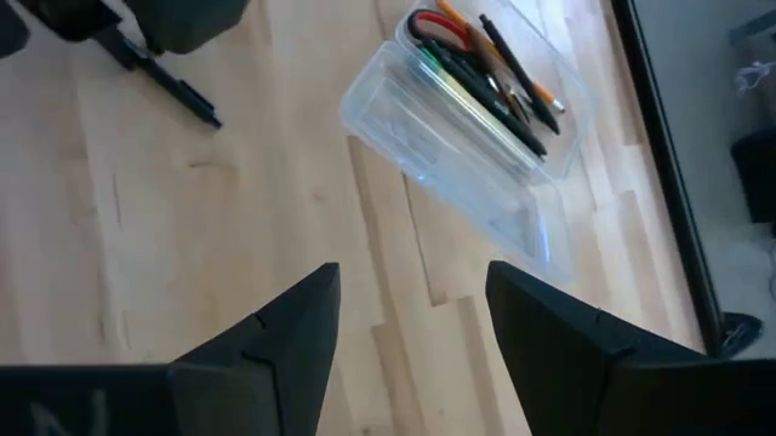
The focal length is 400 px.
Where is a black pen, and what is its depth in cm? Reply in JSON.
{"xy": [480, 92], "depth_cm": 38.0}
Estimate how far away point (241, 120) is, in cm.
29.7
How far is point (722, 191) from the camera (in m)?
2.315
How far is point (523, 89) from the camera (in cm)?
42.0
